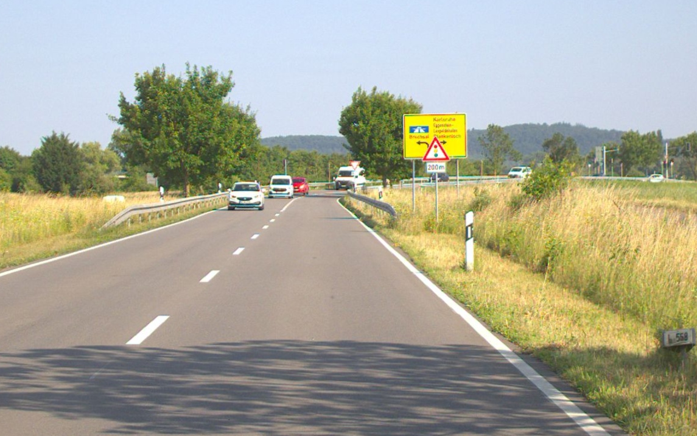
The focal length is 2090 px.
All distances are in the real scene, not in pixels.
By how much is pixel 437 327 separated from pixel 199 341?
123 inches

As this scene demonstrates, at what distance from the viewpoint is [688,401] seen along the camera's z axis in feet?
46.3

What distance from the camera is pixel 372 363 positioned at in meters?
17.5

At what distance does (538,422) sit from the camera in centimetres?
1337

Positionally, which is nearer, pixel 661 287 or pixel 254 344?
pixel 254 344

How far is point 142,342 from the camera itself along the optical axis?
63.6 ft

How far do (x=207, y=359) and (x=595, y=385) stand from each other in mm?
3902

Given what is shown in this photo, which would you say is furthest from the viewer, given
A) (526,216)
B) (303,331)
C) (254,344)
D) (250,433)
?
(526,216)

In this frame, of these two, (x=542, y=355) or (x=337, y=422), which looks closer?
(x=337, y=422)

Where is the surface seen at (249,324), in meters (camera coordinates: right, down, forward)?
(-1.05, 1.12, 22.09)

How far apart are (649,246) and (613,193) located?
537 inches

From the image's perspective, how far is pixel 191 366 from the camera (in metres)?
17.1

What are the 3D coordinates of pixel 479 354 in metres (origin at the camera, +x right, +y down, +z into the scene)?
(1.16, 1.20, 18.49)

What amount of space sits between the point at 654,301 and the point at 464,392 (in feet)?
37.7

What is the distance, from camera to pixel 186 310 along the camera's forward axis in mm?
24435

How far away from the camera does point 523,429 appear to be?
12.9 m

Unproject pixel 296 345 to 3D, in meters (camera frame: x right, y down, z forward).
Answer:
(-0.48, 1.17, 19.34)

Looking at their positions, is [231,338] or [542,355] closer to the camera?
[542,355]

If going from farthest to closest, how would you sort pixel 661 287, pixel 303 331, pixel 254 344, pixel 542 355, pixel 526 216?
1. pixel 526 216
2. pixel 661 287
3. pixel 303 331
4. pixel 254 344
5. pixel 542 355

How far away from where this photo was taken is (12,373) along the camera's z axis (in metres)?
16.5

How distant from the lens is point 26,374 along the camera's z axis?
16.4 metres

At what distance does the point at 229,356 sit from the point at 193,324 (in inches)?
168

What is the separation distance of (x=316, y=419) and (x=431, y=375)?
333 centimetres
